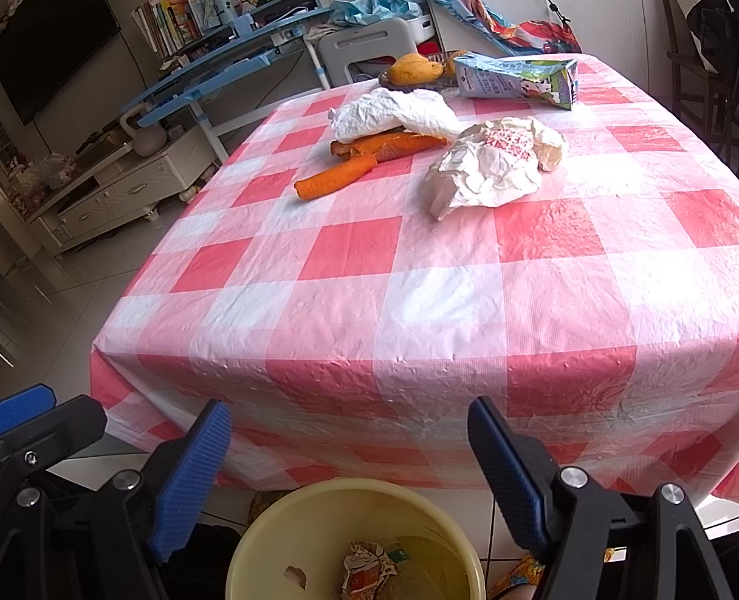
<question>how far apart pixel [133, 34] and pixel [567, 76]
Measure in inches.</question>
<answer>77.0 inches</answer>
<question>how far apart pixel [446, 100] and pixel [284, 327]
Measure in inches.</question>
<answer>12.6 inches</answer>
<question>how far apart pixel [584, 370] and pixel [453, 12]
Measure in inches.</question>
<answer>48.3 inches</answer>
<question>Could you figure out which of pixel [584, 370] and pixel [446, 100] is farther away?</question>
<answer>pixel [446, 100]</answer>
<question>What distance is pixel [453, 12] from the camera at, in inches?</question>
<answer>35.4 inches</answer>
<question>farther from camera: pixel [247, 78] than pixel [284, 327]? Return a boolean.</question>
<answer>true</answer>
<question>how far away is pixel [567, 76] from the camera in this shot
Measure in inches.</question>
<answer>10.0 inches</answer>
